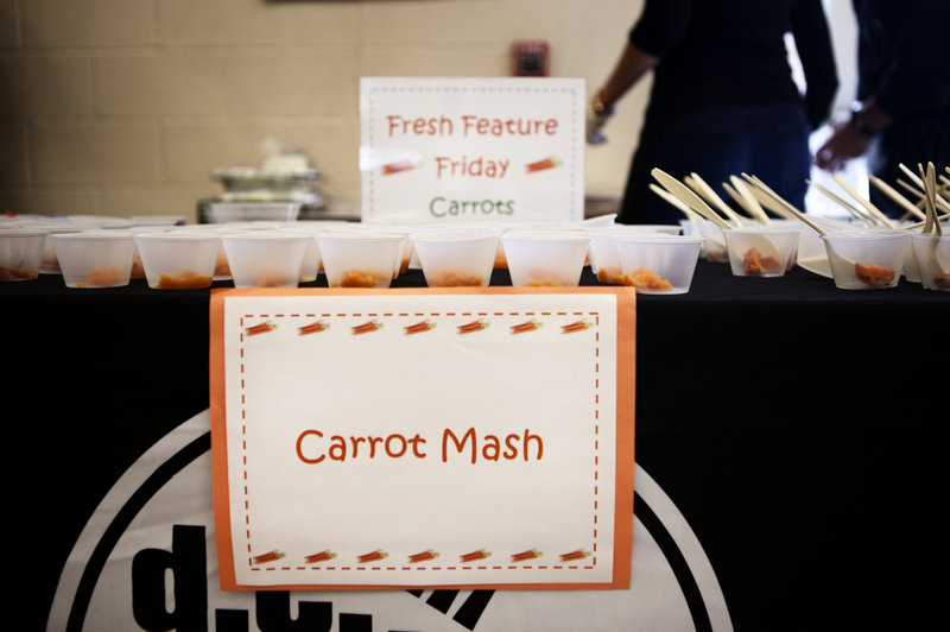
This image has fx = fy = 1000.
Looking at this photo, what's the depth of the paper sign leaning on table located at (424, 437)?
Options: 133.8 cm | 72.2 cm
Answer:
72.2 cm
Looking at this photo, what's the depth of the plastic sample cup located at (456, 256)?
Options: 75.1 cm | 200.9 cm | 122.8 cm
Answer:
75.1 cm
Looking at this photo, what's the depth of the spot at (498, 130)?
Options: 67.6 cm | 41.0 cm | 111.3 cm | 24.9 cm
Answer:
111.3 cm
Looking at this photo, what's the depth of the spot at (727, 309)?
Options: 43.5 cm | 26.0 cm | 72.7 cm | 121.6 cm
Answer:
72.7 cm
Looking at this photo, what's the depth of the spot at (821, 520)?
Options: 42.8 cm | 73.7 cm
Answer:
73.7 cm
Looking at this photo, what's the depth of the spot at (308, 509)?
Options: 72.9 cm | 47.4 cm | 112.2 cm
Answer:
72.9 cm
